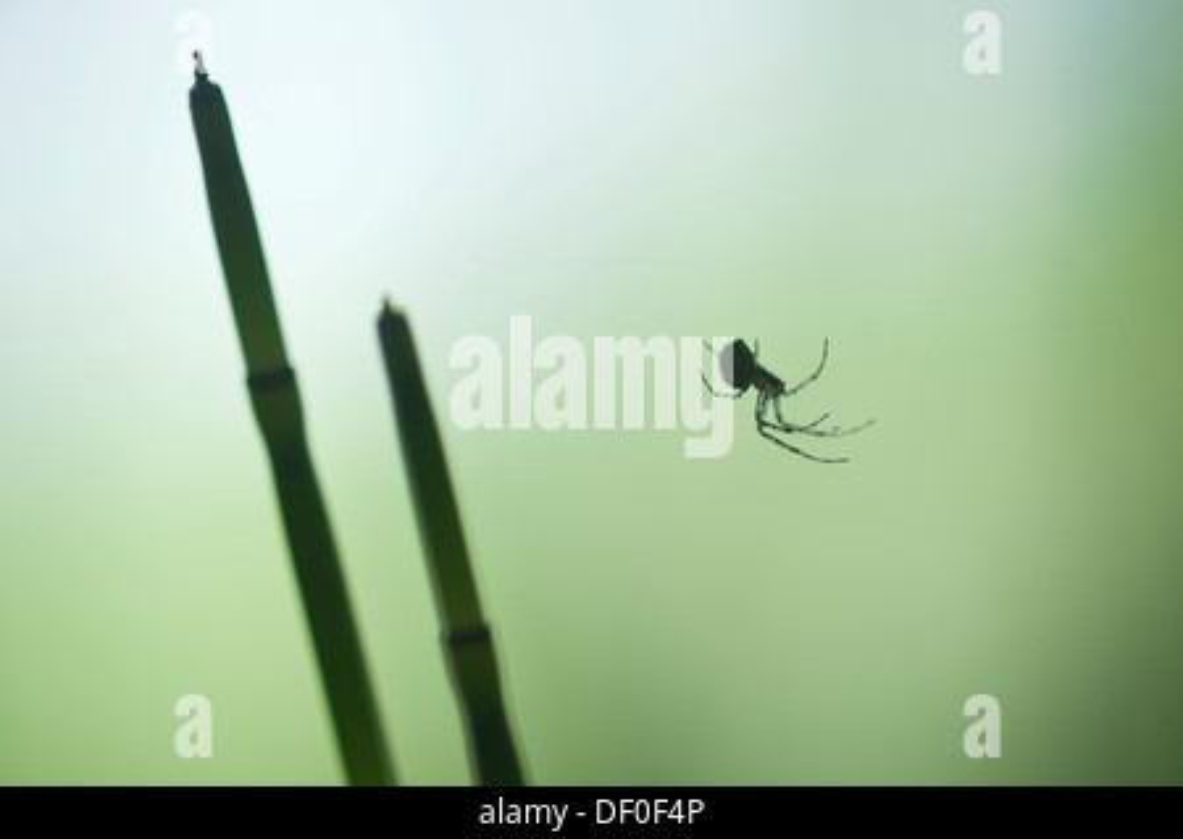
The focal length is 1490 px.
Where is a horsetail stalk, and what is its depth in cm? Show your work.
Position in the image: (290, 445)
Edges: (195, 56), (369, 782)
Apparent span = √((369 - 195)² + (782 - 56)²) = 747 px
Actual span ≈ 9.0 cm
Depth = focal length · actual span / apparent span = 1490 · 9.0 / 747 = 18.0 cm
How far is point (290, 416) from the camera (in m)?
0.185
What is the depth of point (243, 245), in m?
0.173
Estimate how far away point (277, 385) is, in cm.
18.4
